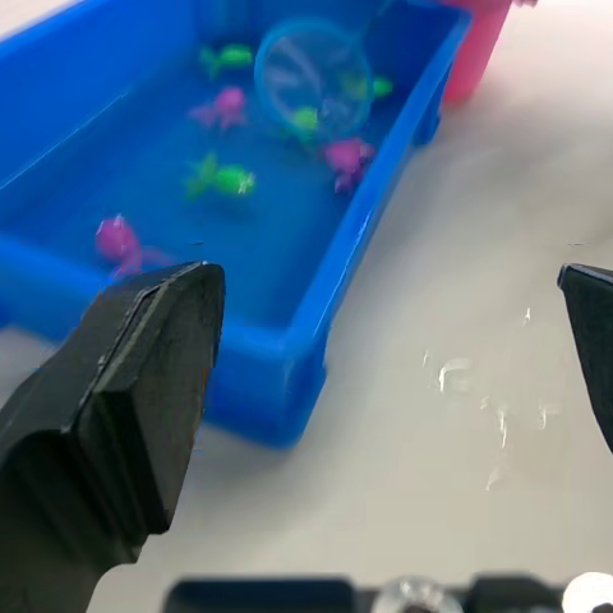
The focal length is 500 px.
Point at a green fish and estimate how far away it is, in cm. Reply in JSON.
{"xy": [229, 179], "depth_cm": 24.7}
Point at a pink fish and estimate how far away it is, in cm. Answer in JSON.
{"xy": [348, 156], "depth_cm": 27.6}
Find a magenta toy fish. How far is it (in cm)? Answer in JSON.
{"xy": [226, 111], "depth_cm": 29.3}
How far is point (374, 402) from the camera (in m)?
0.211
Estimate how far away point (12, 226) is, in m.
0.225
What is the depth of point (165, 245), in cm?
22.7
